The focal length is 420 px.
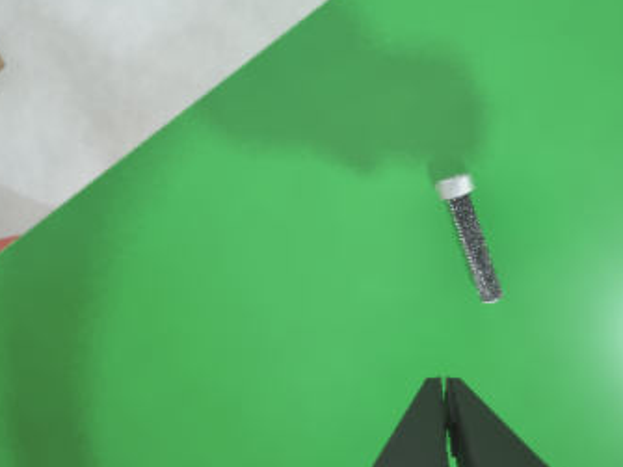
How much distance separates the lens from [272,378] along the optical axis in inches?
10.97

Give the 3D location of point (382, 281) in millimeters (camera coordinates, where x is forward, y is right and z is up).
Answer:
(233, 42, -26)

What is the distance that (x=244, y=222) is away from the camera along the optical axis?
0.26m

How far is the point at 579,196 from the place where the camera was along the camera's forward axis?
17.9cm

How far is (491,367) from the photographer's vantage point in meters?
0.22

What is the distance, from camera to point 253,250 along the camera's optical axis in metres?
0.26

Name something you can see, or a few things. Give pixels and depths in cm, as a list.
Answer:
- bolt (471, 235): 19.3 cm

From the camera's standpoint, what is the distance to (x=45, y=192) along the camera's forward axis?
1644 mm

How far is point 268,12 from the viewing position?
1.15m

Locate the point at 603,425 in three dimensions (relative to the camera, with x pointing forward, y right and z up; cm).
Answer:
(19.7, 14.8, -9.7)

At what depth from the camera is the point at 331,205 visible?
236 mm
